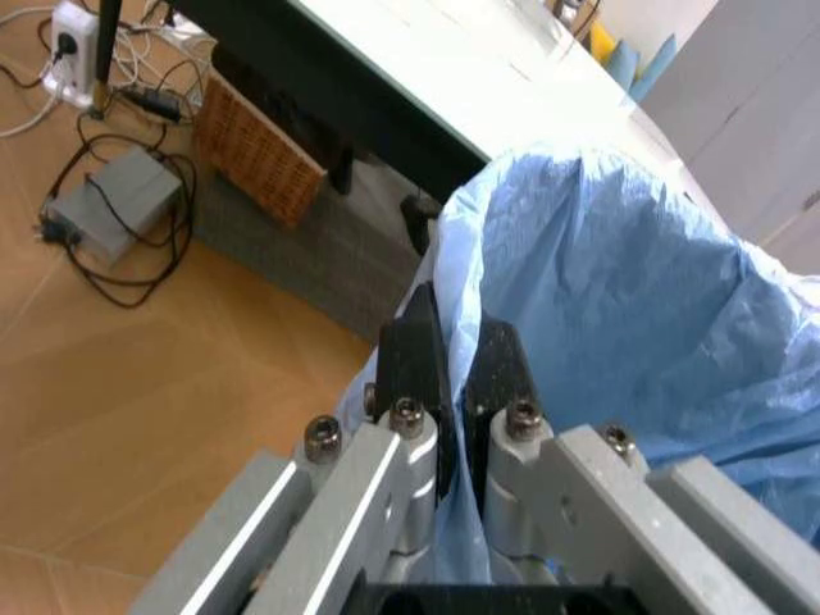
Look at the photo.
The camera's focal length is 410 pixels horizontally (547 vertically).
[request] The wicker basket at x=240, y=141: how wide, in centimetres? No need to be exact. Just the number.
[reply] 17
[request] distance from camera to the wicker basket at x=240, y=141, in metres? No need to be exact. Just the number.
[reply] 0.95
